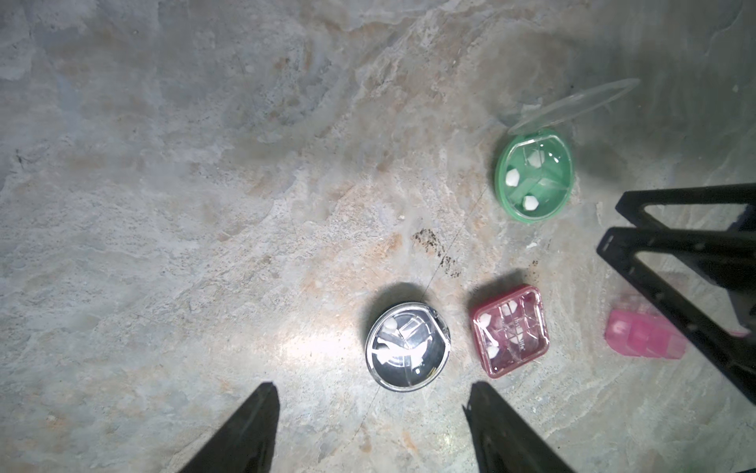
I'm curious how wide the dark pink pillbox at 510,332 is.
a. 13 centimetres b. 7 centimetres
b
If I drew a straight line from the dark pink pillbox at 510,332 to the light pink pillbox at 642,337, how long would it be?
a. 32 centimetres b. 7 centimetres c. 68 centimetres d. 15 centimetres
d
